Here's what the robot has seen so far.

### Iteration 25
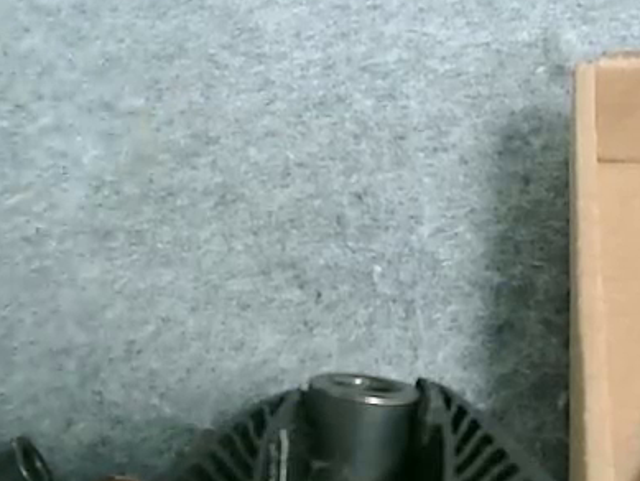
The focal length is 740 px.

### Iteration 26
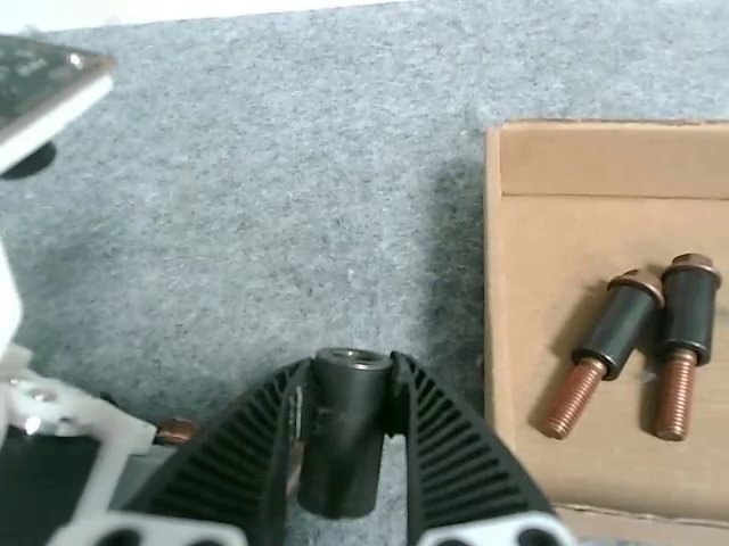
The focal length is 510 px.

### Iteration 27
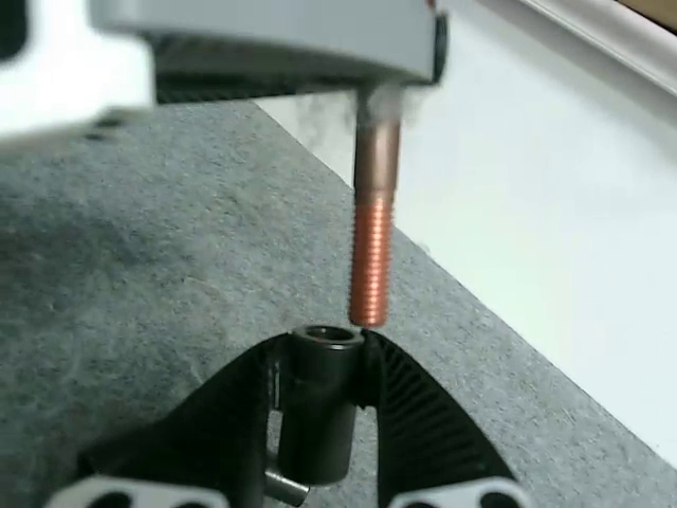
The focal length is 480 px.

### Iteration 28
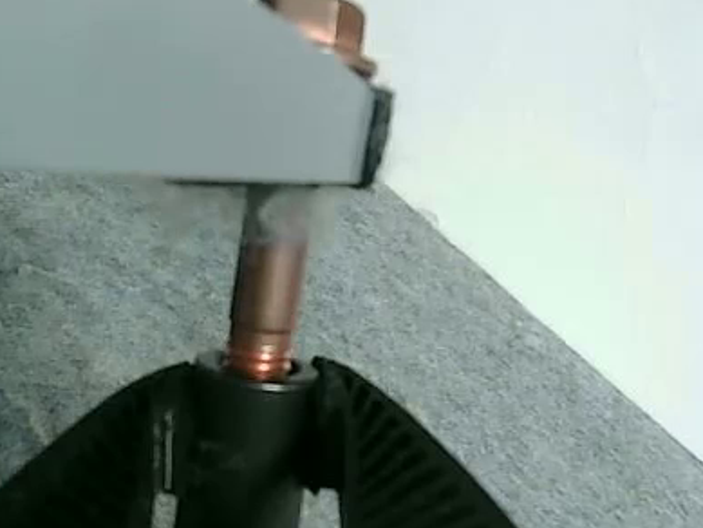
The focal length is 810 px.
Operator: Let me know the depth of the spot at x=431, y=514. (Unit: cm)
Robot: The spot at x=431, y=514 sits about 9.9 centimetres away.
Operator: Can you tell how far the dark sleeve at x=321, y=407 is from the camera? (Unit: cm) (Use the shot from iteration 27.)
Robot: That's 10.9 centimetres.
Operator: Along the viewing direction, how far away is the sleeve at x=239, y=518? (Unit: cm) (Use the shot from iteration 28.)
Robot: It's 12.5 centimetres away.
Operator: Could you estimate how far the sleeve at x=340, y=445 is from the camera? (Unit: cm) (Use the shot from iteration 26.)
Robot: 11.8 centimetres from the camera.
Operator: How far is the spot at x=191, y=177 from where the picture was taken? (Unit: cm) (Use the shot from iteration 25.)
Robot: 26.4 centimetres, roughly.
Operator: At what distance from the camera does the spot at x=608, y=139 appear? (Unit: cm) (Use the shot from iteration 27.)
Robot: That's 39.2 centimetres.
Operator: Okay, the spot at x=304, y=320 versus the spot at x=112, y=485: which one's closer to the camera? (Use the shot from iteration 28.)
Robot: I'd say the spot at x=112, y=485.
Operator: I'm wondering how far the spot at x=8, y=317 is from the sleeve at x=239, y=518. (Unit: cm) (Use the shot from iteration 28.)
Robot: roughly 17.2 centimetres
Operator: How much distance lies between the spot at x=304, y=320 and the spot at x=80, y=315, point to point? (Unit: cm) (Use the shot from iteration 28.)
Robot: About 10.4 centimetres, straight-line.
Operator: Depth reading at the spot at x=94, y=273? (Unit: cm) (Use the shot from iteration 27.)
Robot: Approximately 26.3 centimetres.
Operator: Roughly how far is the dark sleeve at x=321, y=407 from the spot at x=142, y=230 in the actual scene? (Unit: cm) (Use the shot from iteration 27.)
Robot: I get 24.3 centimetres.
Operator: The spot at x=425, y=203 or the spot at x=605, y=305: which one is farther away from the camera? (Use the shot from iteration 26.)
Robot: The spot at x=425, y=203, by depth.
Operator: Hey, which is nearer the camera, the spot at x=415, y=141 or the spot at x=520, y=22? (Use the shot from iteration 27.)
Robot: The spot at x=520, y=22.
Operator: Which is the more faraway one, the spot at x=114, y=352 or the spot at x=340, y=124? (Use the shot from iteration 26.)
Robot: The spot at x=340, y=124.
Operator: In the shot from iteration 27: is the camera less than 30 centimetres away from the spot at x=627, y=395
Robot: No.
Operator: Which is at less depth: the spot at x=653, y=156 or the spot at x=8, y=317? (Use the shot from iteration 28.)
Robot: Going with the spot at x=8, y=317.
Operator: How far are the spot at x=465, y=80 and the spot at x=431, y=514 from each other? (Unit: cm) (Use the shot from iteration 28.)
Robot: They're about 39.9 centimetres apart.
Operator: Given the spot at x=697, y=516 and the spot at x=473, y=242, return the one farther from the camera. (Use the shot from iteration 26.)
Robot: That would be the spot at x=473, y=242.
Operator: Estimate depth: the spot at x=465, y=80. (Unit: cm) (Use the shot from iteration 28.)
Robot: It's about 47.0 centimetres away.
